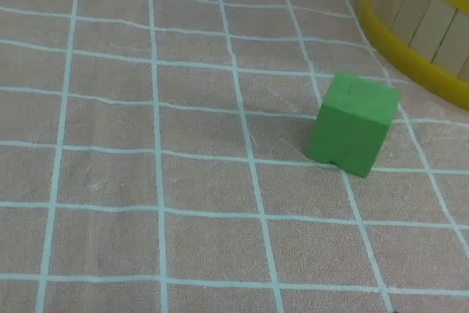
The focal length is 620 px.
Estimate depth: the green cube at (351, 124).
309 mm.
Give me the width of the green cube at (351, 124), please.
35 mm.
